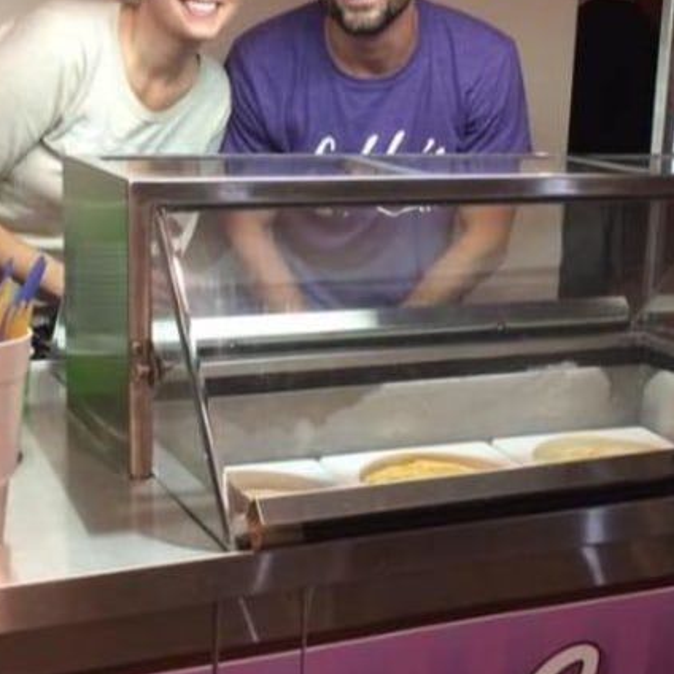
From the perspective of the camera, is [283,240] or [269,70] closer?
[283,240]

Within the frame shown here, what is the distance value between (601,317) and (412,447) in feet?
1.20

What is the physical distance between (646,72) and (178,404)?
4.70ft

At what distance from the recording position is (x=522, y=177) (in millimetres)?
1443

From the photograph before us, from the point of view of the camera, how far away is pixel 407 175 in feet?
4.57

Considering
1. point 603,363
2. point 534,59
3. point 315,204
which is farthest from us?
point 534,59

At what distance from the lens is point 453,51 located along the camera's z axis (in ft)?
6.82

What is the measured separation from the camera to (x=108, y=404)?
1.38 meters

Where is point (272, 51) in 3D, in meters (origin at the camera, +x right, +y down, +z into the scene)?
(-0.09, -0.42, 1.99)

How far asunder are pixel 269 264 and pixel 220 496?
1.20 ft

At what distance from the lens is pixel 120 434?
1.35 m

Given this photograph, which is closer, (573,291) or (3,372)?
(3,372)

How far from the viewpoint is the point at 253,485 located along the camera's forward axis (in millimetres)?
1409

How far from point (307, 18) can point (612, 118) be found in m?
0.67

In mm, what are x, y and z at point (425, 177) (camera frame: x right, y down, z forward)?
(91, -165, 1385)

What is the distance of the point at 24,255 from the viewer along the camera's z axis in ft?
5.99

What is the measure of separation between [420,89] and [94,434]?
2.89ft

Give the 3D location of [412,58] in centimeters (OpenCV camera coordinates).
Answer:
(12, -43, 206)

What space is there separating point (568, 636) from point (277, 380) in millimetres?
438

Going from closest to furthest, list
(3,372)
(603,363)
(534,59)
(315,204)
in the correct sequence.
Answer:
1. (3,372)
2. (315,204)
3. (603,363)
4. (534,59)

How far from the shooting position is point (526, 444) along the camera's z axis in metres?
1.64

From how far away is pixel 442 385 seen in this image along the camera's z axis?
1644 millimetres

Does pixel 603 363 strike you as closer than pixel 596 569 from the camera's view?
No
